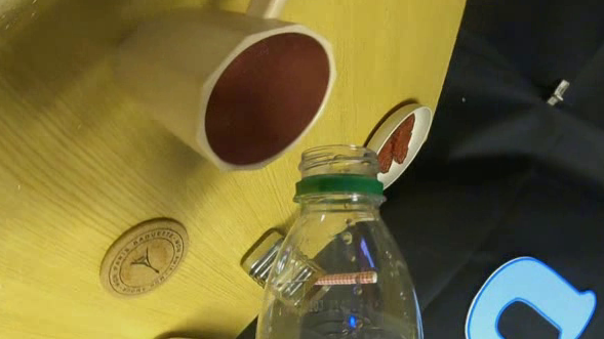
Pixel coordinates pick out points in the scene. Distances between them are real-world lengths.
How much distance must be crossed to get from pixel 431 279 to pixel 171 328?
1.632 feet

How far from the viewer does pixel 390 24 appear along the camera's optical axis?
1.250 ft

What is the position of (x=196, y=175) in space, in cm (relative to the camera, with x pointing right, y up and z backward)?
(-9.8, -0.3, -30.5)

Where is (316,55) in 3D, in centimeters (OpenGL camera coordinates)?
(0.6, 7.6, -18.4)

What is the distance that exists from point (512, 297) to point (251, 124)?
0.655 metres

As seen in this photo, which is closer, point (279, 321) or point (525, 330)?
point (279, 321)

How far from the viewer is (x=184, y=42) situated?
5.84 inches

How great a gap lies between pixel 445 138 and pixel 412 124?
275 millimetres

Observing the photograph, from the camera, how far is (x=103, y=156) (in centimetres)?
21.7

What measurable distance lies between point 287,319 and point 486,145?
2.718ft

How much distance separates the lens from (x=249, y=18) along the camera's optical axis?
0.507 feet

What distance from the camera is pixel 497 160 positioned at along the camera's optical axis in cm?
73.9

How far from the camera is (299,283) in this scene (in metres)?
0.099

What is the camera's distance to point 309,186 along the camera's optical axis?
113 mm

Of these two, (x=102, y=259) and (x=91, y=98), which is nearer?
(x=91, y=98)

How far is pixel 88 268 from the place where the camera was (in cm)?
23.8

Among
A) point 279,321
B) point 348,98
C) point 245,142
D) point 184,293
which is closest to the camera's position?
point 279,321

